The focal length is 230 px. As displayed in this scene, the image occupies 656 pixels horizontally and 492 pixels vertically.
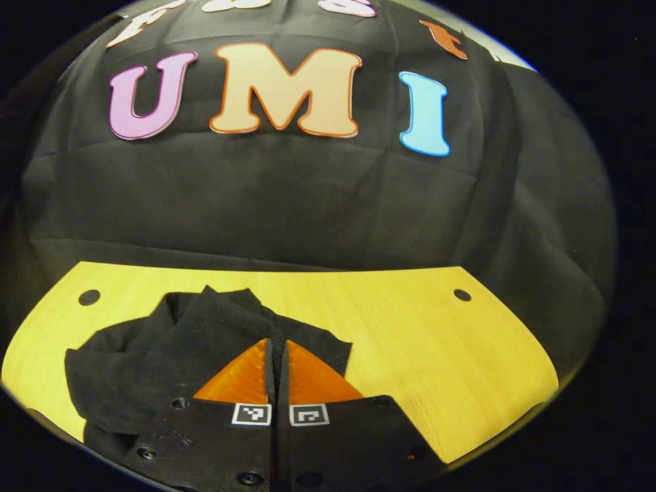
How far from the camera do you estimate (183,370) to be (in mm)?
185

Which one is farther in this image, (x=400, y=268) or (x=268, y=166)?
(x=400, y=268)

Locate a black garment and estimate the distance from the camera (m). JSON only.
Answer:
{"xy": [148, 363], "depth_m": 0.171}

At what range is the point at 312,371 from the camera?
9.8 cm

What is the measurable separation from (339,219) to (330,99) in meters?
0.33

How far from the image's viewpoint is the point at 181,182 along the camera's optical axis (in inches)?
16.63

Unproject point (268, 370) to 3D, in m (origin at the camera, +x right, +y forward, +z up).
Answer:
(-0.026, 0.093, -0.071)

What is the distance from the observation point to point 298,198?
1.637 feet

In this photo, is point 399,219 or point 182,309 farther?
point 399,219

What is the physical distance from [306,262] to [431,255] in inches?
13.82

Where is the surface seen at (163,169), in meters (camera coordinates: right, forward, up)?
(-0.381, 0.398, 0.214)

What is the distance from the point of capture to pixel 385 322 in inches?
13.40

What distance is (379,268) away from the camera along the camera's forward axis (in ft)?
1.99

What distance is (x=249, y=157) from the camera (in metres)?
0.43

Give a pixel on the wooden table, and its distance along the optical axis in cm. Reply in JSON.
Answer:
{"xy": [431, 344], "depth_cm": 30.6}

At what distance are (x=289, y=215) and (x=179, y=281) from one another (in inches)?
11.59

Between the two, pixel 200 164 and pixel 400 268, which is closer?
pixel 200 164

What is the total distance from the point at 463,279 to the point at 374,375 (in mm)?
422

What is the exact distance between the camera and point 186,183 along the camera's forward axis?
16.83 inches
